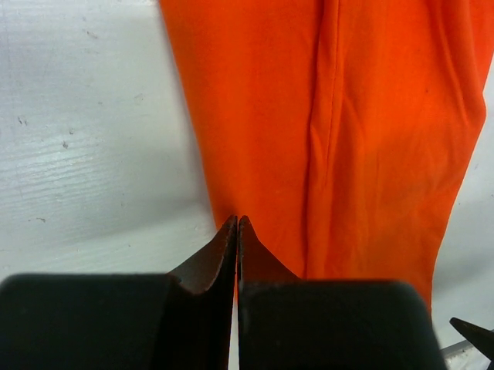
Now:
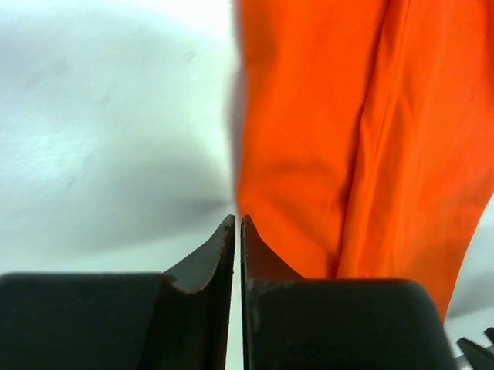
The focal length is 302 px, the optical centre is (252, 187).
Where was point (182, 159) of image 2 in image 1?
[142, 196]
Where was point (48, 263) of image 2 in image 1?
hidden
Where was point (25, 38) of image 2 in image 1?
out of view
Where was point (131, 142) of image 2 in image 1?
[90, 186]
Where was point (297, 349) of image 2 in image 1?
on the gripper
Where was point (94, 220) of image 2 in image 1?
[65, 259]
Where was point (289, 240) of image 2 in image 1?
hidden
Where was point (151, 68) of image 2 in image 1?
[100, 118]
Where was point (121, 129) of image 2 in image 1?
[78, 175]
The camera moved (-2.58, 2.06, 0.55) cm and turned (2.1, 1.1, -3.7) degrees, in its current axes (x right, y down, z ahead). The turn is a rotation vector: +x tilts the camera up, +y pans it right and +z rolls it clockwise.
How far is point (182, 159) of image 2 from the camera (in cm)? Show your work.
In image 1: (142, 196)
Lens distortion: small
With the camera's turn undone = (142, 196) rotated by (-2.1, -1.1, 3.7) degrees = (135, 200)
Shift in x = 135 - 182 = -47 px
Pixels from centre = 135 - 252 = -117 px
Depth = (focal length * move right - pixels from centre * move ahead) / shift = (302 * (-2.58) - (-117) * 0.55) / (-47) = (-779.16 - (-64.35)) / (-47) = -714.81 / (-47) = 15.2 cm
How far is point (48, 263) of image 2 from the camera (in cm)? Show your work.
In image 1: hidden, so can't triangulate
Depth: about 15.1 cm
